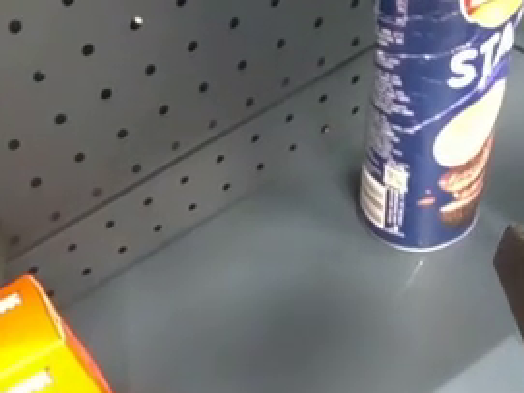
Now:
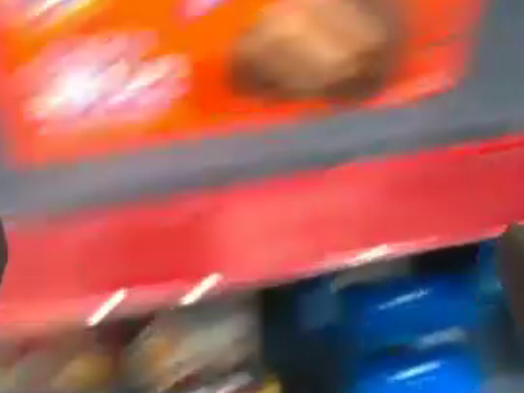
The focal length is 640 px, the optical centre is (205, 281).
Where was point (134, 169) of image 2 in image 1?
out of view
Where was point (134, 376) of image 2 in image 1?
out of view
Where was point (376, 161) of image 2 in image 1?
out of view
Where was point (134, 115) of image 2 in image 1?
out of view
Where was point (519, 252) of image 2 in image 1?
on the gripper
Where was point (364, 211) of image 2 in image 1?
out of view
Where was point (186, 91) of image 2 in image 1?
out of view
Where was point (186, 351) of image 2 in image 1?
out of view
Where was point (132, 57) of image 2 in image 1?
out of view
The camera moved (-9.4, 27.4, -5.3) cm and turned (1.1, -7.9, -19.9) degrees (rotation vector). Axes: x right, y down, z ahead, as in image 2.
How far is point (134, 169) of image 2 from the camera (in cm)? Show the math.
In image 1: out of view, so can't triangulate
Estimated depth ≈ 24.6 cm
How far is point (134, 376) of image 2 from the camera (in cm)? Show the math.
In image 1: out of view, so can't triangulate
Estimated depth ≈ 54.0 cm
